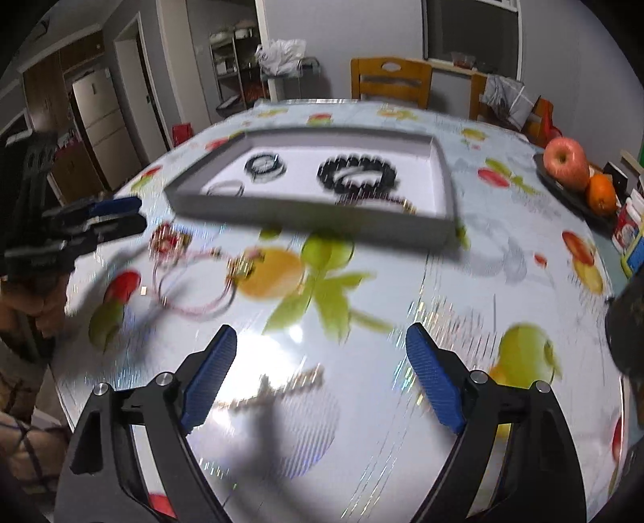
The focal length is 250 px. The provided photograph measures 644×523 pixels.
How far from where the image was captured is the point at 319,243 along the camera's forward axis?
0.669ft

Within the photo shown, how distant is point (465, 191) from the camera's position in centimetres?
24.7

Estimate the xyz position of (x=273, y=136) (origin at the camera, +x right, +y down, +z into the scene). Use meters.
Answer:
(-0.071, -0.199, 0.347)

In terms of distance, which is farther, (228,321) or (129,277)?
(129,277)

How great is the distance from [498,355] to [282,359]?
0.138 metres

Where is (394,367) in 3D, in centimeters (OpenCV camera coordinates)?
(4.3, 5.9, 12.9)

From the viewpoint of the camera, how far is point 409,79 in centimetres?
91.2

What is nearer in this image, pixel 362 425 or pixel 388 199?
pixel 362 425

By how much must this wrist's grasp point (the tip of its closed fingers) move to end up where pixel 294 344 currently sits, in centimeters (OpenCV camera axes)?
(-1.6, 1.2, 1.6)

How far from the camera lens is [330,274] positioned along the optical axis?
0.181 m

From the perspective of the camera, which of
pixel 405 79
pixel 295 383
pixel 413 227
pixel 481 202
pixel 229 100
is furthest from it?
pixel 229 100

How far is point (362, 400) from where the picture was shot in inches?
4.64

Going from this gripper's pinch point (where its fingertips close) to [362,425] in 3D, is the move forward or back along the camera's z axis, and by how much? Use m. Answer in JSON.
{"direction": "back", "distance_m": 0.021}

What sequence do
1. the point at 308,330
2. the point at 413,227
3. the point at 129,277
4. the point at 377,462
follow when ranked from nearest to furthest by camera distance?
the point at 377,462, the point at 308,330, the point at 413,227, the point at 129,277

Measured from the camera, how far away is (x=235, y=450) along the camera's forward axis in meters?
0.101

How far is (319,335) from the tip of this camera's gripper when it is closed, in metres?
0.021

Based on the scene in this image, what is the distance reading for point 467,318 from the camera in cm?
14.3

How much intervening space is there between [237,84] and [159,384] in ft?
9.500

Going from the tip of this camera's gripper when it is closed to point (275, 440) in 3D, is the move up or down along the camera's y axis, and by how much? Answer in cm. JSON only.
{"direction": "down", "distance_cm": 5.7}

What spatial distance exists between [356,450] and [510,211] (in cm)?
28.1

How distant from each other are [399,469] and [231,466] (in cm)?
8.9

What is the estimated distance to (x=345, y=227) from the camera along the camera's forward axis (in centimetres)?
19.5

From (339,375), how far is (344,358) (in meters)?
0.011

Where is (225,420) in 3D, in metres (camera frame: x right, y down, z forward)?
(-0.053, 0.089, 0.113)

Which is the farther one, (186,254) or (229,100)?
(229,100)

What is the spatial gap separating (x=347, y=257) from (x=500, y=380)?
144mm

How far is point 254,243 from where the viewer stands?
211 mm
